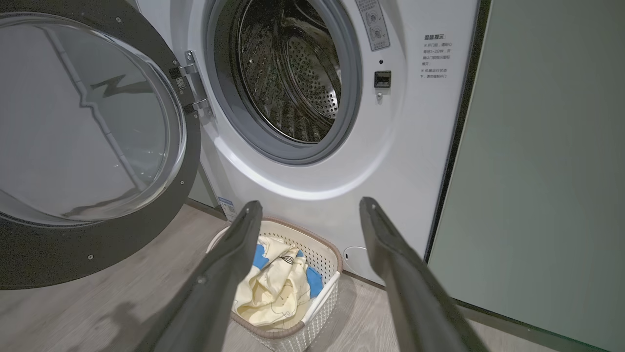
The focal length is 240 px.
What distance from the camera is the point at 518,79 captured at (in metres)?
0.23

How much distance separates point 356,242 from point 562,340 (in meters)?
0.41

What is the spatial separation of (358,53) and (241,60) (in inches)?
11.63

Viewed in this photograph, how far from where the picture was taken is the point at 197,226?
33.99 inches

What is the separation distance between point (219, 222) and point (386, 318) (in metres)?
0.63

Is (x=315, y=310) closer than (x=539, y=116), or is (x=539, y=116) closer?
(x=539, y=116)

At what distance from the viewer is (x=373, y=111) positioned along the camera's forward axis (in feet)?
1.15

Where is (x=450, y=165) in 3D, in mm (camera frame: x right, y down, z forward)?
(190, -16, 323)

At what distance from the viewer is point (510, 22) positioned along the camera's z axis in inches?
8.42

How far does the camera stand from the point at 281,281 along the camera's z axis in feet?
1.54

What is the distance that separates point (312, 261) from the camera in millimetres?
573

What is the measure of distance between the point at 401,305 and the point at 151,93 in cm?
52.3

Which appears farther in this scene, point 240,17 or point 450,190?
point 240,17

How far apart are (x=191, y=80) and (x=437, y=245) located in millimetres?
570

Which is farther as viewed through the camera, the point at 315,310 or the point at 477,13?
the point at 315,310

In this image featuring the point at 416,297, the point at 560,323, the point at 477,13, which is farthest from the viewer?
the point at 560,323

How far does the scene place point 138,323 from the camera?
1.880ft

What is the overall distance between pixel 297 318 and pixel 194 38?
583mm

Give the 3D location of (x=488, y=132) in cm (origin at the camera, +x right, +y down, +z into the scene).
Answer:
(20.7, -5.1, 27.4)

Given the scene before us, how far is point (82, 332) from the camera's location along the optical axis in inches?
22.52

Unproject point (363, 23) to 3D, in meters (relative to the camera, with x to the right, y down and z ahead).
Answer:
(0.065, -0.191, 0.293)

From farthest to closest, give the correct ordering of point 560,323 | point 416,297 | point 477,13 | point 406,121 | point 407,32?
point 560,323 → point 406,121 → point 407,32 → point 477,13 → point 416,297

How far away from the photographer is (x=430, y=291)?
0.06 meters
